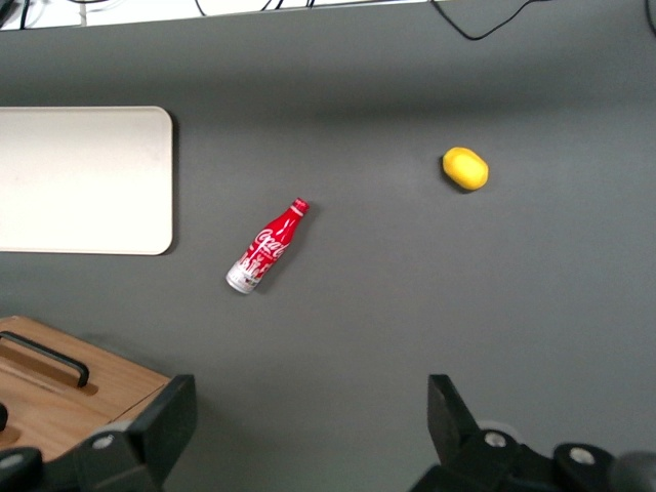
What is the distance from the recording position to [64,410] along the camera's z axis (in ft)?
1.806

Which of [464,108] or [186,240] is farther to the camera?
[186,240]

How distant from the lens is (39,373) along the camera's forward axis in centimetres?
60.3

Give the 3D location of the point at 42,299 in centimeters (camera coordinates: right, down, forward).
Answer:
(-54.8, 10.1, 73.9)

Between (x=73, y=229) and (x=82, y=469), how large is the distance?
2.522 ft

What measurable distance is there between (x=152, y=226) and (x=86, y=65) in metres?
0.310

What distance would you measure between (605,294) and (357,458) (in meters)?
0.530

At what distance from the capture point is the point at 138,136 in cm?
70.2

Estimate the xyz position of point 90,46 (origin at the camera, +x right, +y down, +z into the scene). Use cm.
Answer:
(-43.2, -35.7, 69.8)

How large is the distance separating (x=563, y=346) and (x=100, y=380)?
2.598ft

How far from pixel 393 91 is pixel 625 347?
603 millimetres

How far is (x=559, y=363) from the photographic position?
692 millimetres

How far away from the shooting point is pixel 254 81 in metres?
0.687

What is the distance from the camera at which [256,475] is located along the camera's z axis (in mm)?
739

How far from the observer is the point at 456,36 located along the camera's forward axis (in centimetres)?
66.2

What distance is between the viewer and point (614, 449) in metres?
0.697

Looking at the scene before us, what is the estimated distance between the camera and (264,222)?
2.309 ft

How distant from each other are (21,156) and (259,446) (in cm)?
69.3

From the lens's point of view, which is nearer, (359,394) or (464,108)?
(464,108)

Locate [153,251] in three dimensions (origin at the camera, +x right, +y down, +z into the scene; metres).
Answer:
(-0.327, 0.009, 0.717)
